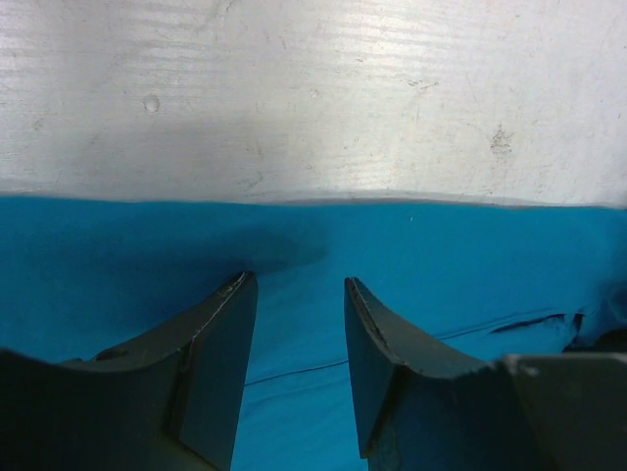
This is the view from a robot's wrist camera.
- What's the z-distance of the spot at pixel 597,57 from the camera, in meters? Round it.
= 0.20
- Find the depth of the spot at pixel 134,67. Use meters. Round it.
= 0.11
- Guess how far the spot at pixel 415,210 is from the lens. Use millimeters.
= 182
